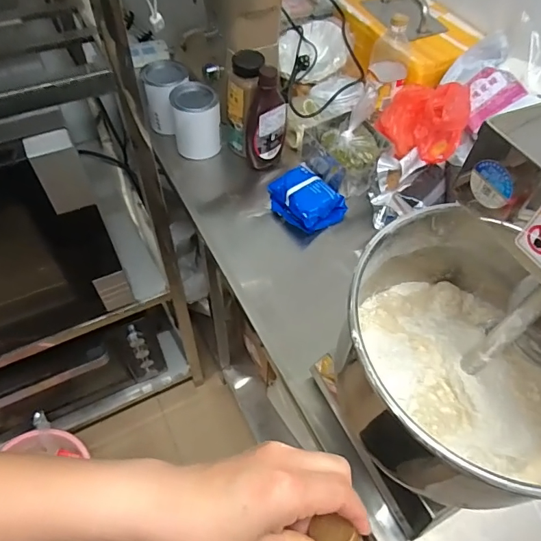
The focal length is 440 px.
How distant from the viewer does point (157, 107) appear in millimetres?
934

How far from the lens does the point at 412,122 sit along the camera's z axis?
0.876 metres

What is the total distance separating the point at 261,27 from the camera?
0.864 m

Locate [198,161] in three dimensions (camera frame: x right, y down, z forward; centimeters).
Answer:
(-16.2, -24.5, 98.8)

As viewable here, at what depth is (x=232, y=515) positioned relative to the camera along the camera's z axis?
0.242 metres

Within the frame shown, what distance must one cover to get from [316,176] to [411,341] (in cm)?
43.0

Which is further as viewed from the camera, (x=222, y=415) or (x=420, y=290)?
(x=222, y=415)

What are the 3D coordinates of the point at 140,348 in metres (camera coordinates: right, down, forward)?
(-0.347, 0.208, 1.169)

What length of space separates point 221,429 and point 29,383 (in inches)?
26.29

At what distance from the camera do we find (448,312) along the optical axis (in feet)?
1.899

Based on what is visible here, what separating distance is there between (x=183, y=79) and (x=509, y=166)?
0.748m

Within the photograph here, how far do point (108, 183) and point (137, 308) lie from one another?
1.499ft

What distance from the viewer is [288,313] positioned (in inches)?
29.51

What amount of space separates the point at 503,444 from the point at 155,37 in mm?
1190

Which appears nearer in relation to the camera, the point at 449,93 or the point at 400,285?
the point at 400,285

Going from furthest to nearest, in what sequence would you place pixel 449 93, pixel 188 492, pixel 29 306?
1. pixel 29 306
2. pixel 449 93
3. pixel 188 492

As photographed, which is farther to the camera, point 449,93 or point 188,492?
point 449,93

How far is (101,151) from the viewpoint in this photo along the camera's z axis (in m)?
1.229

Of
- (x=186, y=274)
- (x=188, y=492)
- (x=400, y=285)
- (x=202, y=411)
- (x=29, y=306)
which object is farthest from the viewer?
(x=202, y=411)

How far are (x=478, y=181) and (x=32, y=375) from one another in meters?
1.075

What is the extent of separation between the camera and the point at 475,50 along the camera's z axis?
0.891 metres

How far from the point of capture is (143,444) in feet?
4.986

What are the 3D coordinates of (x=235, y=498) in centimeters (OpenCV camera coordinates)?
(-2.0, 12.7, 24.5)
